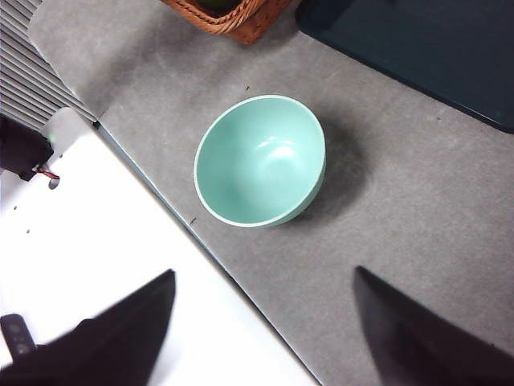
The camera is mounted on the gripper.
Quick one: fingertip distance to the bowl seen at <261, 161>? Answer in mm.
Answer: 247mm.
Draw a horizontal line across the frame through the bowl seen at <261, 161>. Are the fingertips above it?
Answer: No.
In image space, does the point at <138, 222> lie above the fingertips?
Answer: Yes.
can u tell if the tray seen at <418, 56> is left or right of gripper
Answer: Hmm, right.
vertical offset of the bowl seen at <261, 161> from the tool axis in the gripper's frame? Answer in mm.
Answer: Go 30mm down.
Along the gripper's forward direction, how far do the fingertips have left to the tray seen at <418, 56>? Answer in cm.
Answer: Roughly 25.2cm.
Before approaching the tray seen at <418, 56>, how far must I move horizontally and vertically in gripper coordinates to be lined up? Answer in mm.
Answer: Shift 141mm right and 67mm up.
